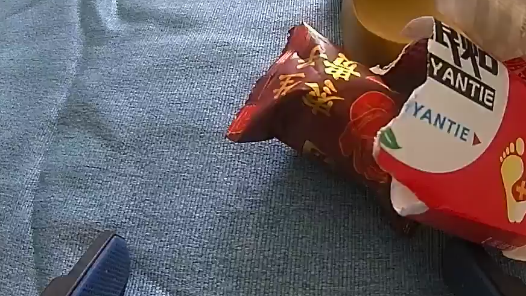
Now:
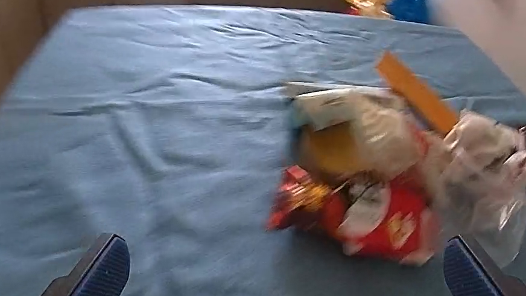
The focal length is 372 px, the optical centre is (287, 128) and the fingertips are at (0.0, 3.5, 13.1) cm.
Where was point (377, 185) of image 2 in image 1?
[479, 60]
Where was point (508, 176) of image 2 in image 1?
out of view
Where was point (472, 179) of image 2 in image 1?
out of view
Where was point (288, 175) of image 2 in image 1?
[290, 39]
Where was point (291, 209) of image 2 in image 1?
[273, 98]
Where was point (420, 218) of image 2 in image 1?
out of view
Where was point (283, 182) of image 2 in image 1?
[281, 52]
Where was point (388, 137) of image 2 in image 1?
out of view
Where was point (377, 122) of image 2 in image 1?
out of view
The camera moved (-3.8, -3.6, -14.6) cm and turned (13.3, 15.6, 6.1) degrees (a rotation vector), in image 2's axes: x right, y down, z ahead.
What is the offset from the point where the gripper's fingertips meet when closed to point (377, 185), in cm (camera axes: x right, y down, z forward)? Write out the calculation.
Match in image 1: (479, 60)
Lens distortion: too large to triangulate
Estimated depth ≈ 25.5 cm
Right of the camera ≈ 6.4 cm
Down from the camera ≈ 4.0 cm
From the fingertips = (right, down, depth) - fingertips = (6.4, 4.0, 25.5) - (0.0, 3.5, 13.1) = (6.4, 0.5, 12.4) cm
Would the fingertips close on that exact spot? no
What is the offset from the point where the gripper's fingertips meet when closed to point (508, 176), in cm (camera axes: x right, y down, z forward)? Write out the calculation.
Match in image 1: out of view, so can't triangulate
Estimated depth ≈ 27.5 cm
Right of the camera ≈ 18.8 cm
Down from the camera ≈ 4.1 cm
From the fingertips = (right, down, depth) - fingertips = (18.8, 4.1, 27.5) - (0.0, 3.5, 13.1) = (18.8, 0.6, 14.4) cm
Would the fingertips close on that exact spot? no
